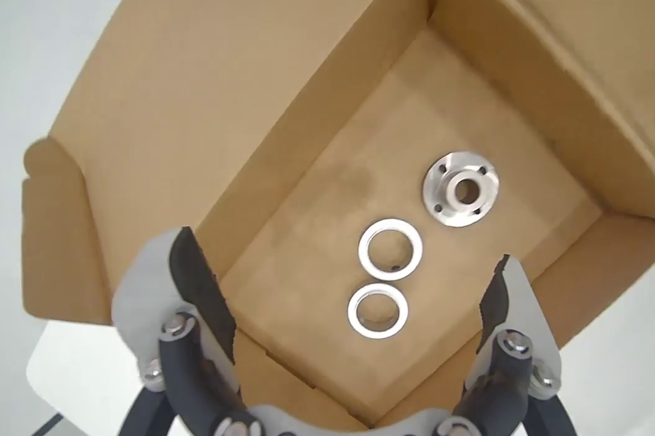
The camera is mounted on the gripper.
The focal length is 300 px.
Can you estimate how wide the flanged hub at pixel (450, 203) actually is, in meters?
Close to 0.057 meters.

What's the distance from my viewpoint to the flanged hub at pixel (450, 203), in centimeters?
I'd say 21.1 centimeters.

